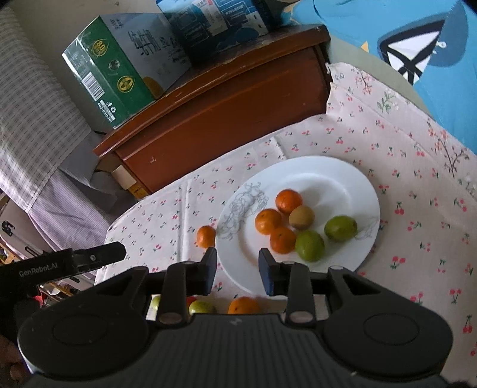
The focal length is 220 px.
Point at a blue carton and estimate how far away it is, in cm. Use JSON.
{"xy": [207, 27], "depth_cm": 43.2}
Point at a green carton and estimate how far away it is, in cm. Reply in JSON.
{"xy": [126, 58], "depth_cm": 27.1}
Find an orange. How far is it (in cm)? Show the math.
Pixel: (282, 237)
Edges: (280, 253), (284, 226)
Size in the image = √((284 - 280)² + (253 - 226)²) = 27 px
Real size ≈ 2.8 cm
Distance = focal length × real size / size in the image = 220 × 2.8 / 27 = 22.8 cm
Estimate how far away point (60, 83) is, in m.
0.541
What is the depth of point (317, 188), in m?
0.272
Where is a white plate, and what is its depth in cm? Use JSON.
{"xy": [333, 187], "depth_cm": 25.9}
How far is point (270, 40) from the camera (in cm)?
30.1
